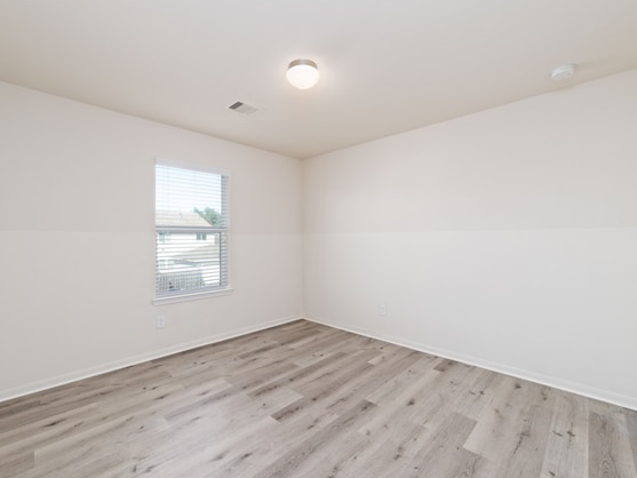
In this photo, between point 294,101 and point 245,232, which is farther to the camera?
point 245,232

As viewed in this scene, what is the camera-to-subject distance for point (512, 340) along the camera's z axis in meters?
3.04

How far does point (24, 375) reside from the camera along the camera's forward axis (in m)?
2.60

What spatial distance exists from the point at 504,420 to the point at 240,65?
3184 mm

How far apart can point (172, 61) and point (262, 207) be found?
92.6 inches

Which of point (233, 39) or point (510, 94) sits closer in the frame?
point (233, 39)

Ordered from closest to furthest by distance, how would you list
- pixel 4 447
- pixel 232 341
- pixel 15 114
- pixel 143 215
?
pixel 4 447 < pixel 15 114 < pixel 143 215 < pixel 232 341

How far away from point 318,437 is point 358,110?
278 centimetres

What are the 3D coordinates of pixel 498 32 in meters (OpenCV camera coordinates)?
(1.13, -1.30, 2.05)

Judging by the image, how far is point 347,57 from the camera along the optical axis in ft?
7.44

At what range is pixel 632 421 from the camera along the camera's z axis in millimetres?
2329

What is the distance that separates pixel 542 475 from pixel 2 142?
4366mm

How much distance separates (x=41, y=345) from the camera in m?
2.68

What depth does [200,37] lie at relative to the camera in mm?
2023

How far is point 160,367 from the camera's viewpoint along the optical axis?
3.13m

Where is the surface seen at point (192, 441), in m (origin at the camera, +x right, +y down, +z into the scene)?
(-0.81, 1.31, 2.07)

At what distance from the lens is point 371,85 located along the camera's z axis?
2.66 m

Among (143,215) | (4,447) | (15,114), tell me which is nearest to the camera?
(4,447)

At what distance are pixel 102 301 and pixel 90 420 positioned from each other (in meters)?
1.11

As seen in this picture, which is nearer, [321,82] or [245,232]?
[321,82]

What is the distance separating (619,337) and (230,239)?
384 centimetres

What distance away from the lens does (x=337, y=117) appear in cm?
331

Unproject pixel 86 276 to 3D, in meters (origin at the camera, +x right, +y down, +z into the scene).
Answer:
(-2.14, 0.34, 2.92)
